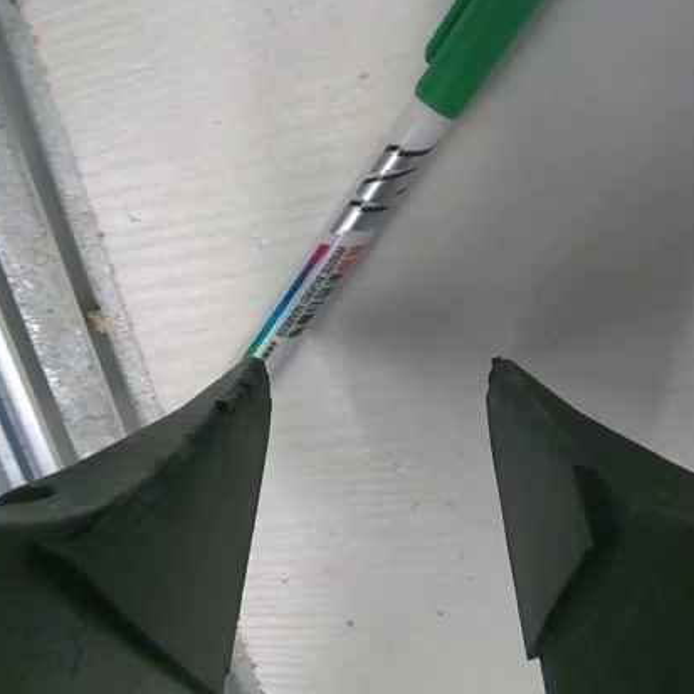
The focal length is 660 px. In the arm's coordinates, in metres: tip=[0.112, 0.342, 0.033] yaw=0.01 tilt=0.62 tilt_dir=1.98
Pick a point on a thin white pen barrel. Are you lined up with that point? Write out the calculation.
Thin white pen barrel: pixel (377, 194)
Going straight down, the gripper lands at: (395, 349)
Error right in the picture ≈ -0.005 m
Error up in the picture ≈ 0.038 m
Picture right, in the arm's axes = (cos(yaw), sin(yaw)) = (cos(0.01), sin(0.01)) = (1.000, 0.010)
Picture up, in the arm's axes = (-sin(yaw), cos(yaw)) = (-0.010, 1.000)
Move = error right × picture right + error up × picture up = -0.005 × (1.000, 0.010) + 0.038 × (-0.010, 1.000) = (-0.005, 0.038) m
Goal = tip + move = (0.112, 0.342) + (-0.005, 0.038) = (0.107, 0.380) m
Length of the move = √((-0.005)² + 0.038²) = 0.038 m
Lined up (within 0.02 m)? 0.038 ≥ 0.02, so no
